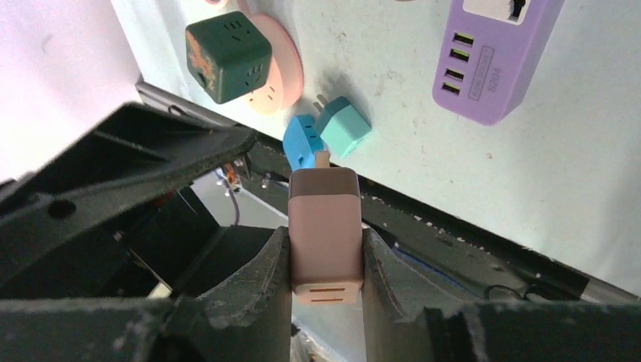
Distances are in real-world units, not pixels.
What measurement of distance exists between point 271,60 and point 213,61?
0.062 m

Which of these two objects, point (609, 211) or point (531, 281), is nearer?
point (609, 211)

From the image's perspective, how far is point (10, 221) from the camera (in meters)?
0.137

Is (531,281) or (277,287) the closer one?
(277,287)

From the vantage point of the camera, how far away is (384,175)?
14.22 inches

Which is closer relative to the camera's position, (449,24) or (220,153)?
(220,153)

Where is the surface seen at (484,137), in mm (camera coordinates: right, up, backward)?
(120, 32, -262)

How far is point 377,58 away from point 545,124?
136 millimetres

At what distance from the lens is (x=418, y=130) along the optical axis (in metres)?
0.303

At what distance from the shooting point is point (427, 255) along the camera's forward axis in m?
0.370

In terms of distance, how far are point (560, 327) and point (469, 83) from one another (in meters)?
0.211

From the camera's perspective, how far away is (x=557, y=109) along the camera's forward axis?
0.217 m

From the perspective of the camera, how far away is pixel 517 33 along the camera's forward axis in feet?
0.608

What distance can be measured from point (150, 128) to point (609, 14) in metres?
0.237

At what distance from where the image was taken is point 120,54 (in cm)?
76.2

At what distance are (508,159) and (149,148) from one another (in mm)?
231

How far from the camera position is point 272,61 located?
353mm

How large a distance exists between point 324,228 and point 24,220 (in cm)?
11.4

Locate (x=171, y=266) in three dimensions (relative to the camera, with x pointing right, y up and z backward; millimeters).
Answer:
(-86, -50, -211)

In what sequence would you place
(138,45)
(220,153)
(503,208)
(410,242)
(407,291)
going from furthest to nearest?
(138,45) > (410,242) > (503,208) > (220,153) > (407,291)

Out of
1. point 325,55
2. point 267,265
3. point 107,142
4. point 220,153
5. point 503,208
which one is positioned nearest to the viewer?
point 267,265

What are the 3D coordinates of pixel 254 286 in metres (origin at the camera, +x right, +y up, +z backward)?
(-0.016, -0.025, -0.086)

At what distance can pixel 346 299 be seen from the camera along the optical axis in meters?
0.138
